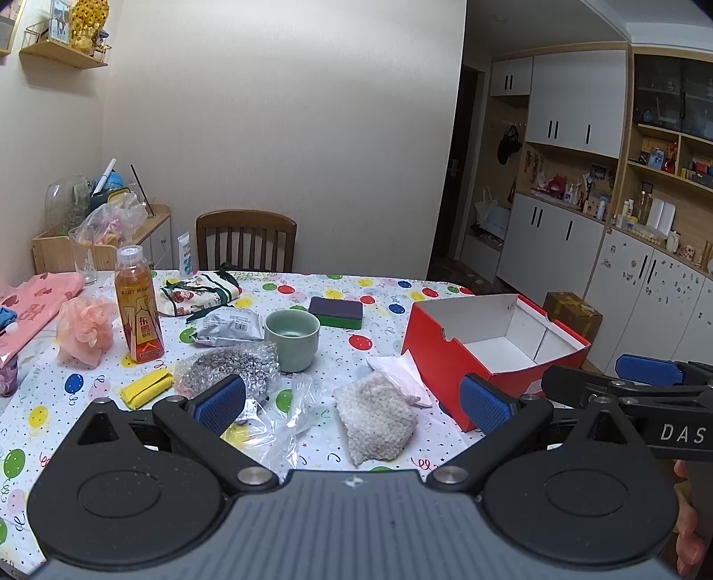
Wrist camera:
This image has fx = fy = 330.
Which one is closer up, the spot at (354, 454) or the spot at (266, 40)? -> The spot at (354, 454).
So how far away from us is the spot at (574, 192) in this picture (centimetres)? -> 215.4 cm.
I need to know which of the spot at (288, 72) and the spot at (469, 133) is farther from the camera. -> The spot at (469, 133).
How far are the spot at (260, 444) and the spot at (296, 286) from each other (centimetres)? -> 46.4 cm.
From this vantage point, how far off is the spot at (260, 444) (centimetres)? -> 35.8 cm.
dist the spot at (469, 133) to the spot at (266, 40) (centimetres)? -> 245.9 cm.
i need the depth for the spot at (296, 286)
I need it in centimetres. -> 77.6 cm.
